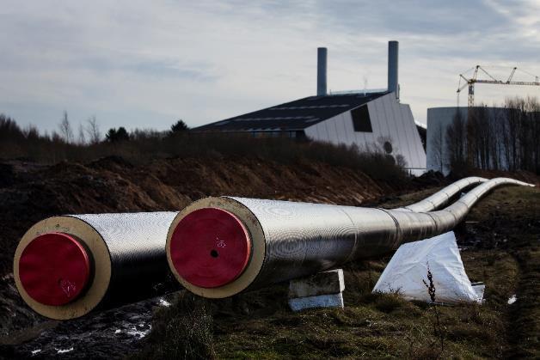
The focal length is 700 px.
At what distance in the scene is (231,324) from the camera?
6.61 metres

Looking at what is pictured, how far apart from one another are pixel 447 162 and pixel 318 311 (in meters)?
47.1

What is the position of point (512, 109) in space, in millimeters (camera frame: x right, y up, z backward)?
(18121, 5260, -52312)

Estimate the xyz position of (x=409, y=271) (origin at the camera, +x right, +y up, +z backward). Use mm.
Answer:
(1558, -1016, -7820)

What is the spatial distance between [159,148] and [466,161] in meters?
26.4

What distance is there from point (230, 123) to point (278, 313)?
153ft

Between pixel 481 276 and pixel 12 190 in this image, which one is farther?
pixel 12 190

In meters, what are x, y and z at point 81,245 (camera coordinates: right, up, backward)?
(-1.55, -0.54, -5.76)

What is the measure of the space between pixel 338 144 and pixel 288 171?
43.2ft

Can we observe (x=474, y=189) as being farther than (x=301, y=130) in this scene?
No

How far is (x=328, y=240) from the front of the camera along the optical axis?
7031 millimetres

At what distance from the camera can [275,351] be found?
5605mm

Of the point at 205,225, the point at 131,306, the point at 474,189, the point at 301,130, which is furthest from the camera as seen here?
the point at 301,130

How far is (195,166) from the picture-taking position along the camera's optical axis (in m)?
25.4

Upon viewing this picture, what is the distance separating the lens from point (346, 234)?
765 cm

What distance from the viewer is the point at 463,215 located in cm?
1611

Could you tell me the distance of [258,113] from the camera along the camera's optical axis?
5547 centimetres

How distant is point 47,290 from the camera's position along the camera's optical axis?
5754 millimetres

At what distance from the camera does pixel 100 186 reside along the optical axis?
1706 cm

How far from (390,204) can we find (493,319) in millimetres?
14581

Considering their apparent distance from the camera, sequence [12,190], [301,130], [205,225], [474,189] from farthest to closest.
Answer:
[301,130] → [474,189] → [12,190] → [205,225]

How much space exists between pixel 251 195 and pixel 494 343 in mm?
18393

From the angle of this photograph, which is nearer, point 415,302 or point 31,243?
point 31,243
